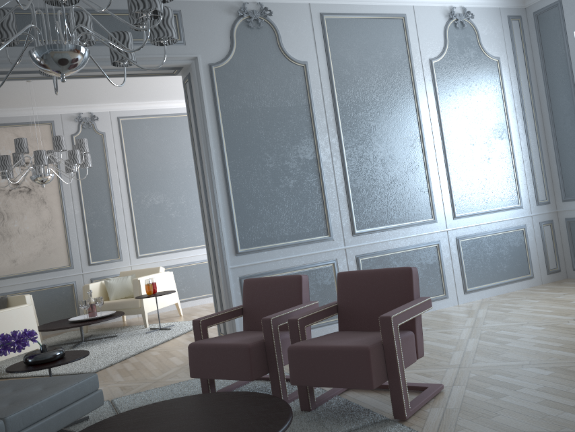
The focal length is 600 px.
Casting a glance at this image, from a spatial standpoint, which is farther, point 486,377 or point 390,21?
point 390,21

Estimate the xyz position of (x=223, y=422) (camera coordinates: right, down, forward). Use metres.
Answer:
(-0.24, 0.76, 2.22)

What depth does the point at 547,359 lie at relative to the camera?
321 centimetres

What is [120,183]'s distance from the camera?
25.3ft

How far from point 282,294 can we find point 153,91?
465 cm

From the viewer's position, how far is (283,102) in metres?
4.67

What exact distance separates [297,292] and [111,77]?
223 centimetres

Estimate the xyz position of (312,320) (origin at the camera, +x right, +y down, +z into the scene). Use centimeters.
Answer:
(12, 52, 301)

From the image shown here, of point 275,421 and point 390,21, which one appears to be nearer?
point 275,421

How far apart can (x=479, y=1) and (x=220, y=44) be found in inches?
103

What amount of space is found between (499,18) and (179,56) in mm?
3153

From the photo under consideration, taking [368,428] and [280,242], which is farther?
[280,242]

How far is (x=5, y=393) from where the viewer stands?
8.88ft

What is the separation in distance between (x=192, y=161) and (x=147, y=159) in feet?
1.97

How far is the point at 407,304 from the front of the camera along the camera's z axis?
284cm

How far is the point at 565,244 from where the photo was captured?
570 centimetres

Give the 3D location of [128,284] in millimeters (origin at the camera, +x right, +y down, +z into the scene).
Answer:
(-1860, 805, 7067)

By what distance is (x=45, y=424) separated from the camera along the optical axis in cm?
244

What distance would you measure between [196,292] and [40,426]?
559 centimetres

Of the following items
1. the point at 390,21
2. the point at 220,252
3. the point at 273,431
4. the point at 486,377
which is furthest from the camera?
the point at 390,21

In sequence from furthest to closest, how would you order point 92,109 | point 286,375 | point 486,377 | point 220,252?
point 92,109 → point 220,252 → point 286,375 → point 486,377

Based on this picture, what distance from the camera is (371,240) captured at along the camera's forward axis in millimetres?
4896

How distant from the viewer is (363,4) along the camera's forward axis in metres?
5.01
